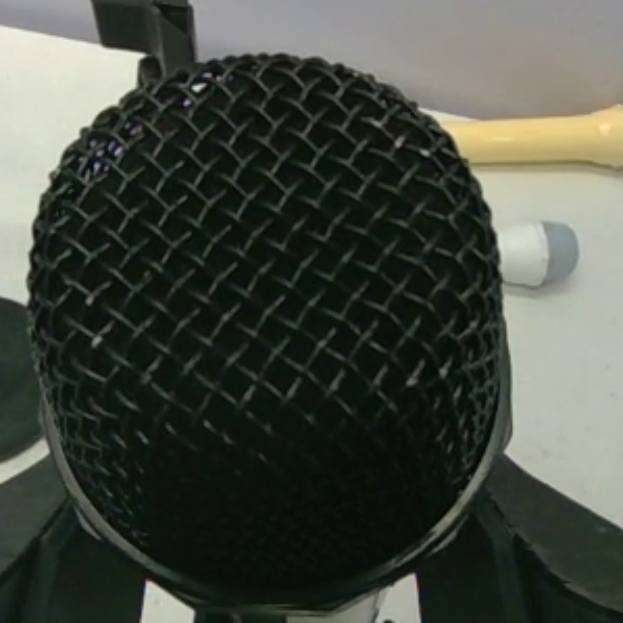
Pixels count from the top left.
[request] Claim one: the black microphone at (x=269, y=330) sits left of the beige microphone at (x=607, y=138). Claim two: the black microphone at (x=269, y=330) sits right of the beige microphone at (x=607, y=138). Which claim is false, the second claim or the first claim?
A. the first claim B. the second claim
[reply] B.
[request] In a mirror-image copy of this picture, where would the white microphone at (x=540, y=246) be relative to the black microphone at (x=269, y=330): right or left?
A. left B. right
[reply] A.
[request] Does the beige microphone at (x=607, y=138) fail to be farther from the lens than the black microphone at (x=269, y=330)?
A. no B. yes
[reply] A.
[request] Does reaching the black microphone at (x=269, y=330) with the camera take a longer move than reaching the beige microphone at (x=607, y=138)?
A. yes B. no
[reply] B.
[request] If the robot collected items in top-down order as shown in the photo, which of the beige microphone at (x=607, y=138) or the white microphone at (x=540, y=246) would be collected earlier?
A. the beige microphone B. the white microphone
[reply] A.
